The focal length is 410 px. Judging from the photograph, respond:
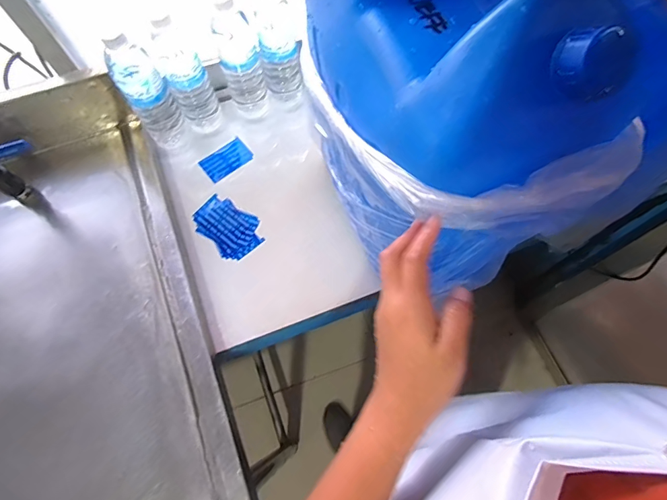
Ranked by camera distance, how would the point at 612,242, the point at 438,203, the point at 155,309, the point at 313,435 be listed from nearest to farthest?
the point at 438,203 → the point at 155,309 → the point at 612,242 → the point at 313,435

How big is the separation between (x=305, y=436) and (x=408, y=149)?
4.037 feet

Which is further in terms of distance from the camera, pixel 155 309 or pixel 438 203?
pixel 155 309

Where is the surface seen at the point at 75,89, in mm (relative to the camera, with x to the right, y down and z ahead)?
(-366, -228, 588)

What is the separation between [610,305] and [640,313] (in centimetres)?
9.1

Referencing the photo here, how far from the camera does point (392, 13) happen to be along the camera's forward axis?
312 millimetres

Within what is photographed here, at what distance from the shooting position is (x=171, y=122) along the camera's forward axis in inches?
25.87

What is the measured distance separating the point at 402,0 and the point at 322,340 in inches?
47.78

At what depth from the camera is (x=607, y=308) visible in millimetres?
1508

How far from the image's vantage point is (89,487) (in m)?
0.502

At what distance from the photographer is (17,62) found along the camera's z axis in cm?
58.6

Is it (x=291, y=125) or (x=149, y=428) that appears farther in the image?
(x=291, y=125)

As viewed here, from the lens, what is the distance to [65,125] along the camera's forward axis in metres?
0.628

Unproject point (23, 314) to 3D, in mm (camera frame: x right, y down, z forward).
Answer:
(-424, 88, 570)

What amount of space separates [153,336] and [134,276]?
3.80 inches

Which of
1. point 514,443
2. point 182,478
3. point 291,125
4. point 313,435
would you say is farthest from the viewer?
point 313,435

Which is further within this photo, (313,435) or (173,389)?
(313,435)

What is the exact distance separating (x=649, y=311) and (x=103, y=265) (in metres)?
1.694

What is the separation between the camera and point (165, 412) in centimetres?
51.1

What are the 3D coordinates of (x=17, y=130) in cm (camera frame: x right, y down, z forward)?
(-45.7, -17.3, 60.3)

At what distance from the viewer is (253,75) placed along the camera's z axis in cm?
64.5

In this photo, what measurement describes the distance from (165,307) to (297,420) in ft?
3.015

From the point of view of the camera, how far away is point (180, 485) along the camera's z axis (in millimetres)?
491
